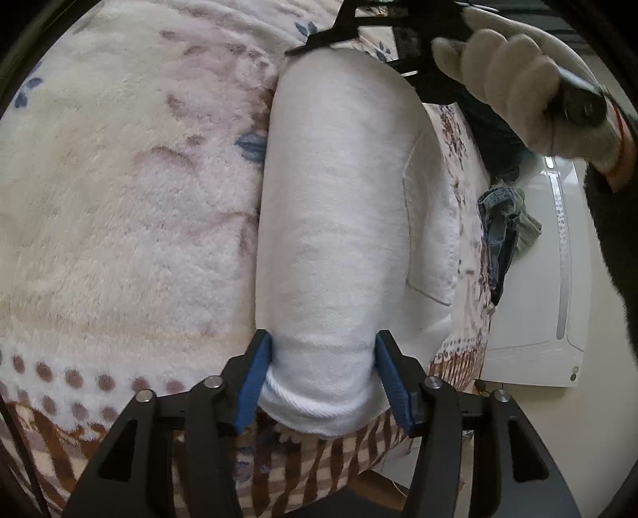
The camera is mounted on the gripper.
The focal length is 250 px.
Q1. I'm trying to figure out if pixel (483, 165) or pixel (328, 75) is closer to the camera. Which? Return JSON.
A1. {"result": "pixel (328, 75)"}

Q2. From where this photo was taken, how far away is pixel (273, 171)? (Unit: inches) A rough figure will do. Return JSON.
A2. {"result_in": 5}

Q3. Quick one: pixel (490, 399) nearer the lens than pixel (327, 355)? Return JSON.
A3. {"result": true}

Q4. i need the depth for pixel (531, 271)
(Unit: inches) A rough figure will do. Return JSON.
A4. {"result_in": 28}

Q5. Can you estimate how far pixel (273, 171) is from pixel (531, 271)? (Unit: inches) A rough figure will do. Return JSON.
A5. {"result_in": 41}

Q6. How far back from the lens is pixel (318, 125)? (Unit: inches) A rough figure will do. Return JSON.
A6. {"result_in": 5}

